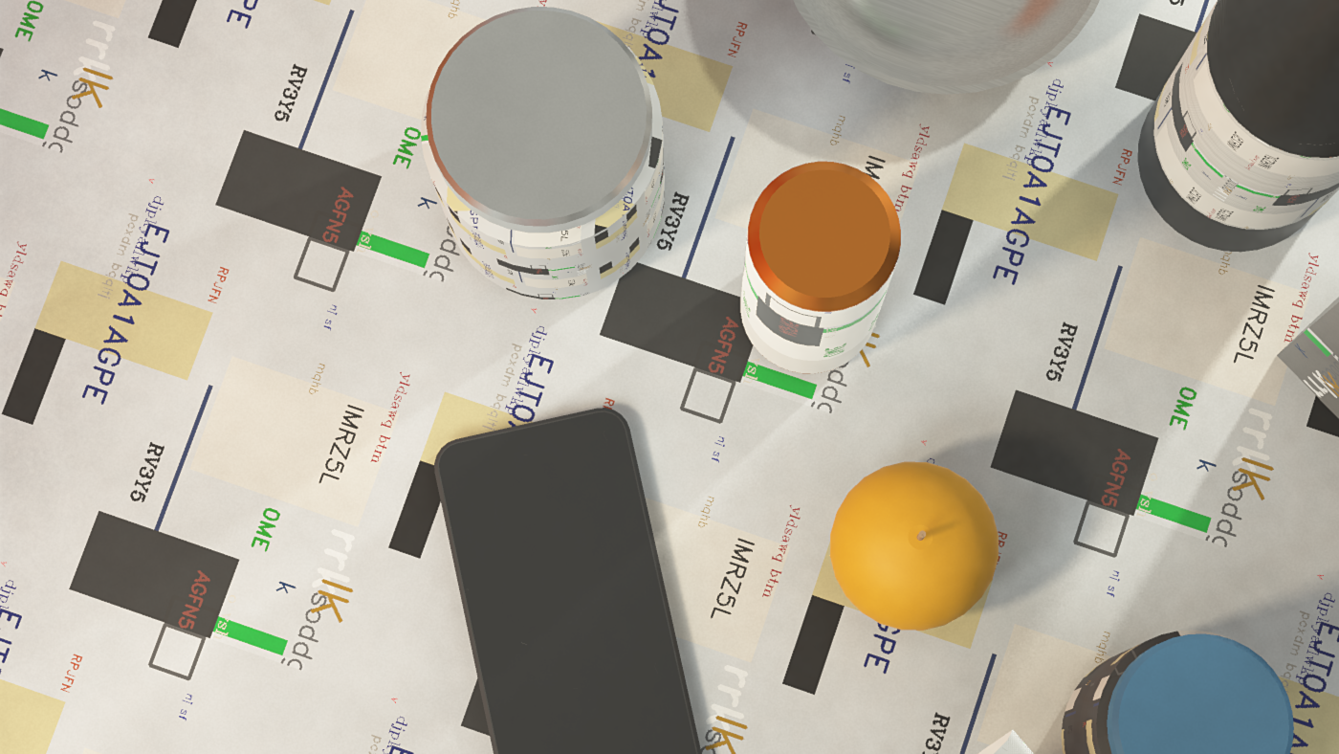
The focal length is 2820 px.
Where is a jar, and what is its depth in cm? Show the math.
Position in the image: (546, 152)
Opposite edges: (435, 190), (661, 115)
Span in the image = √((661 - 435)² + (190 - 115)²) = 238 px
Actual span ≈ 8.5 cm
Depth = focal length · actual span / span in the image = 2820 · 8.5 / 238 = 100.7 cm
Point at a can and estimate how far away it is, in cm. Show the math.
Position in the image: (818, 265)
Opposite edges: (744, 260), (892, 274)
Span in the image = √((892 - 744)² + (274 - 260)²) = 149 px
Actual span ≈ 5.1 cm
Depth = focal length · actual span / span in the image = 2820 · 5.1 / 149 = 96.5 cm
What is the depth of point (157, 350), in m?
1.10
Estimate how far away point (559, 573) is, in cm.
107.3
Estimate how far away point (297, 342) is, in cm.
109.7
